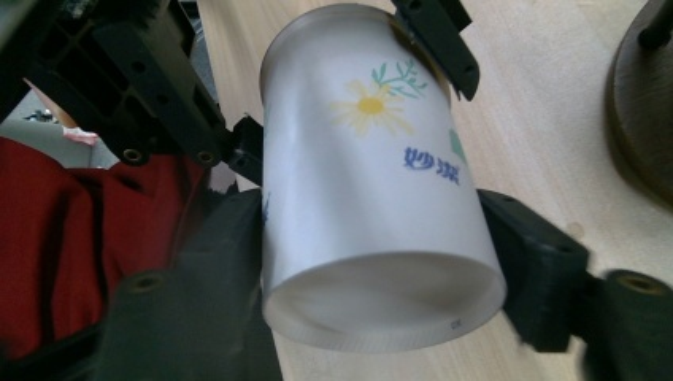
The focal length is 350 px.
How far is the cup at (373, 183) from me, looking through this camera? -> around 0.060 metres
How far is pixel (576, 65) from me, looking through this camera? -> around 0.137 metres
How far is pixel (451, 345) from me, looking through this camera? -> around 0.145 metres
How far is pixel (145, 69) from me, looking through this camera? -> around 0.087 metres
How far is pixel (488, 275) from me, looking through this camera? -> around 0.065 metres
